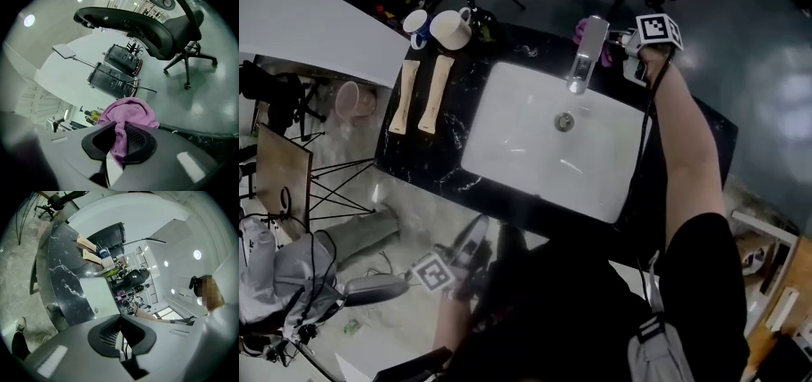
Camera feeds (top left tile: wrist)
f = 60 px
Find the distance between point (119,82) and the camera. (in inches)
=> 45.2 inches
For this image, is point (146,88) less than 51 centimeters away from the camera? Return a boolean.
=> false
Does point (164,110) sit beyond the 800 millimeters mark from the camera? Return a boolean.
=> false
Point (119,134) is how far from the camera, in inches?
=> 3.6 inches
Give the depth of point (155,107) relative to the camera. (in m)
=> 0.659 meters
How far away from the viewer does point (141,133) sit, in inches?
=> 2.5 inches
